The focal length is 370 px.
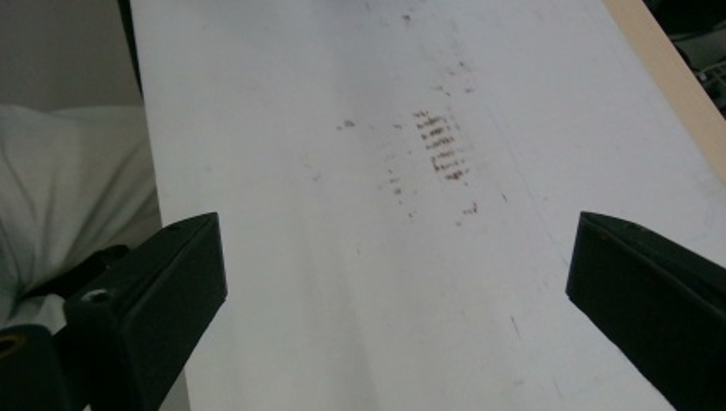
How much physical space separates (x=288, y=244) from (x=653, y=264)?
0.803 ft

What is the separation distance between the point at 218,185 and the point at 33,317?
265 mm

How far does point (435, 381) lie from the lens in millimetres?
268

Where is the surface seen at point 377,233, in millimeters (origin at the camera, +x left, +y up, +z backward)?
(-12, -23, -299)

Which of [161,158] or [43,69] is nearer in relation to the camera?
[161,158]

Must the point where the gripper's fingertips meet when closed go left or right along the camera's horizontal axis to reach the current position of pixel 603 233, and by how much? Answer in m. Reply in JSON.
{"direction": "right", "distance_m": 0.044}

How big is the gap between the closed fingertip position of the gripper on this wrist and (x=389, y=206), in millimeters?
197

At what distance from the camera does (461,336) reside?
0.921ft

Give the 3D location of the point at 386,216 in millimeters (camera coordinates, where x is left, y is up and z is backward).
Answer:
(-20, -10, -305)

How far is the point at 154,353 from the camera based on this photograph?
0.065 meters

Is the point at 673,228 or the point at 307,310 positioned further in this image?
the point at 673,228

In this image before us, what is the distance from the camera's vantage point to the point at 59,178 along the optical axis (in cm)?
40.5

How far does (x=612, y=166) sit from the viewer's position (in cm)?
35.4

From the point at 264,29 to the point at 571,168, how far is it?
0.317m

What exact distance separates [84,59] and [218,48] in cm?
100.7

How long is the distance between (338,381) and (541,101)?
1.045 feet

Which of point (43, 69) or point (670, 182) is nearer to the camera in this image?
point (670, 182)

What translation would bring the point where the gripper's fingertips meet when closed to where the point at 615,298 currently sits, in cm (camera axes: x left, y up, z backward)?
(-4.5, -1.4, 3.3)

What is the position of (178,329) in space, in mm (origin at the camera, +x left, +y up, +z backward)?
(36, -25, -73)

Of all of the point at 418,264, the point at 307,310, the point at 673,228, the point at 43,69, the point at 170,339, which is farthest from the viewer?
the point at 43,69

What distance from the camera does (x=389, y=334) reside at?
0.274 metres

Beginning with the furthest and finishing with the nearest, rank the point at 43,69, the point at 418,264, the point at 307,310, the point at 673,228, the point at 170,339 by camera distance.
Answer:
the point at 43,69 > the point at 673,228 > the point at 418,264 > the point at 307,310 > the point at 170,339

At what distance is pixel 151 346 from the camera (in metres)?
0.065

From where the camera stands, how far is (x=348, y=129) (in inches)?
12.92

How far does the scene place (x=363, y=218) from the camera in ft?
0.991

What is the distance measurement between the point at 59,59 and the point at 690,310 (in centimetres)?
140.1

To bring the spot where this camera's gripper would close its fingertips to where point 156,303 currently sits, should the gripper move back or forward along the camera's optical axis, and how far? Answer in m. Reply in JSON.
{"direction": "back", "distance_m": 0.046}
